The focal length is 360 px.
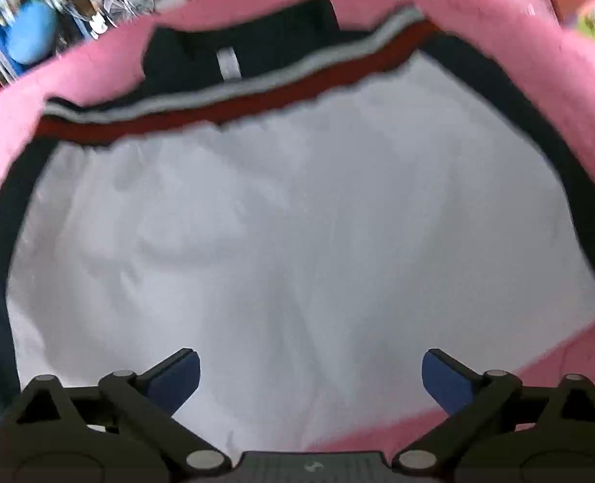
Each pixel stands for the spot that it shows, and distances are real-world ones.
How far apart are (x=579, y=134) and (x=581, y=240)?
12.6cm

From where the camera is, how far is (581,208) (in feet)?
0.734

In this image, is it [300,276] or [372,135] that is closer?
[300,276]

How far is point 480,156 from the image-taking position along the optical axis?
0.803ft

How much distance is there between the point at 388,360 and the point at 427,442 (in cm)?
13.5

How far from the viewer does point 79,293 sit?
205 millimetres

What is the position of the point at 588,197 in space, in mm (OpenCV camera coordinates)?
(240, -41, 227)

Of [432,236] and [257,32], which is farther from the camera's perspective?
[257,32]

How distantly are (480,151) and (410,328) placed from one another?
0.150 m

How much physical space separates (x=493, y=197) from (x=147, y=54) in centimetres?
31.7

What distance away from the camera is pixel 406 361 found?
190 mm

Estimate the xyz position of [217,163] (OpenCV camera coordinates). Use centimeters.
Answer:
(-5.4, -5.3, 24.0)

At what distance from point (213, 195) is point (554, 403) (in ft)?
0.697

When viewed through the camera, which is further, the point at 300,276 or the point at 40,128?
the point at 40,128

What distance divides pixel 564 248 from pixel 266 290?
0.213m

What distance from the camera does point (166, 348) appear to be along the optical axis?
0.187m

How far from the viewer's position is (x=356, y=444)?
172 mm

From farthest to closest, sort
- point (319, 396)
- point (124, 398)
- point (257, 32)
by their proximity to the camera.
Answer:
point (257, 32)
point (319, 396)
point (124, 398)

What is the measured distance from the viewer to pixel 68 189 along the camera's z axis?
0.792ft

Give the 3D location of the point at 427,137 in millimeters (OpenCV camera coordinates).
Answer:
(95, -79, 250)

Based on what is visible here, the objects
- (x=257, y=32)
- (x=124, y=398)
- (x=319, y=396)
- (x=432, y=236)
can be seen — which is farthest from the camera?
(x=257, y=32)

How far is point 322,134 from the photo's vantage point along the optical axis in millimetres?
250

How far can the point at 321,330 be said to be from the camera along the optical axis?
0.192 m
